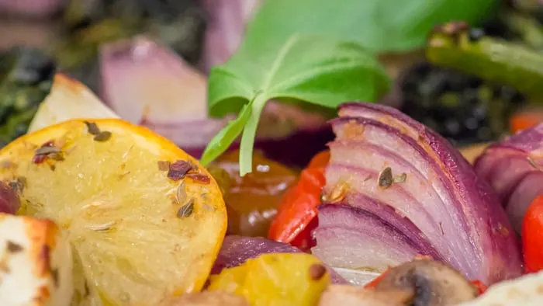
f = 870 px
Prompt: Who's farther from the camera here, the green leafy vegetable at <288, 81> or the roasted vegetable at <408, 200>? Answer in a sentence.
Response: The green leafy vegetable is the farther one.

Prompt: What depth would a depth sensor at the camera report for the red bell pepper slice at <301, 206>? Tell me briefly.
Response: About 7.1 inches.

